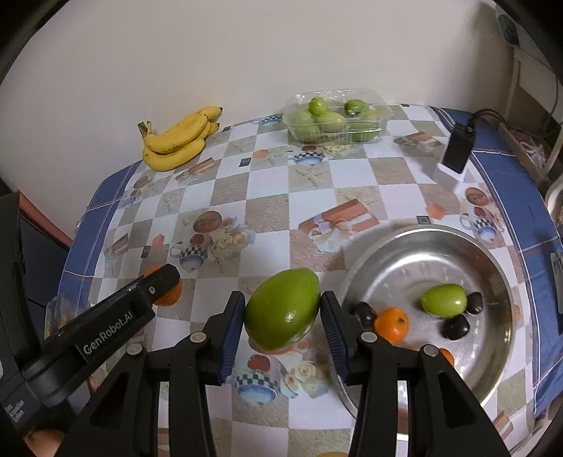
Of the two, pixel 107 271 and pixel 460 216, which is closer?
pixel 460 216

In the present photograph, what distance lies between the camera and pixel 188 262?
300mm

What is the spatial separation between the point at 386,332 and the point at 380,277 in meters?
0.07

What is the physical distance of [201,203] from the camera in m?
0.35

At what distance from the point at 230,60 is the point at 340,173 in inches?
13.36

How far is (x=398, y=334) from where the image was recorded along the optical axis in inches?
6.68

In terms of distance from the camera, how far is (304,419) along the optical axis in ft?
0.56

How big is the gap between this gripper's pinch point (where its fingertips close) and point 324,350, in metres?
0.12

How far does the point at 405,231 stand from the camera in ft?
0.69

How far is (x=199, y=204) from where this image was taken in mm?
350

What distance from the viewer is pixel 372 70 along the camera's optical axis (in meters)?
0.33

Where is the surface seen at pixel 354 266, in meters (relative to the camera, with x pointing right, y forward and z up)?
(0.075, 0.209, -0.025)

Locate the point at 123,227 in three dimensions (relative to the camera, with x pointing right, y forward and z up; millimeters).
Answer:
(-347, 385, 31)

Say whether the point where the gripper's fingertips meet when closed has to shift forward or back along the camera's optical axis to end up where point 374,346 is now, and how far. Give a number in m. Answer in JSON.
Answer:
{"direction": "back", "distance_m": 0.063}

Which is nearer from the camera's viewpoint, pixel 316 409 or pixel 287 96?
pixel 316 409

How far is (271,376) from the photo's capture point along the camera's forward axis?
0.20 metres

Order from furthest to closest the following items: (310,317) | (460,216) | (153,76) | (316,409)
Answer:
(153,76), (460,216), (316,409), (310,317)

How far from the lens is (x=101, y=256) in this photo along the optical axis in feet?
1.21

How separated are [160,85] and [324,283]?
545 mm

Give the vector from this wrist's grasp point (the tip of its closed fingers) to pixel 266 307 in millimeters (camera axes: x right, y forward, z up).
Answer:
(-8, -22, 3)

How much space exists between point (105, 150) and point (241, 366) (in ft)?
2.39

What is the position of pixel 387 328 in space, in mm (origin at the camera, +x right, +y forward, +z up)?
(100, 174, -82)

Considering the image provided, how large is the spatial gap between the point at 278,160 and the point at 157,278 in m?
0.29

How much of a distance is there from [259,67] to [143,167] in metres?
0.41

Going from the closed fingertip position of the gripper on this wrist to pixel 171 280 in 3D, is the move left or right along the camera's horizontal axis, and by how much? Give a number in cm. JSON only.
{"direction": "left", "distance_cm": 8.7}

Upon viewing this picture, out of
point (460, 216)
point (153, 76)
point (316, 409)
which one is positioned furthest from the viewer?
point (153, 76)
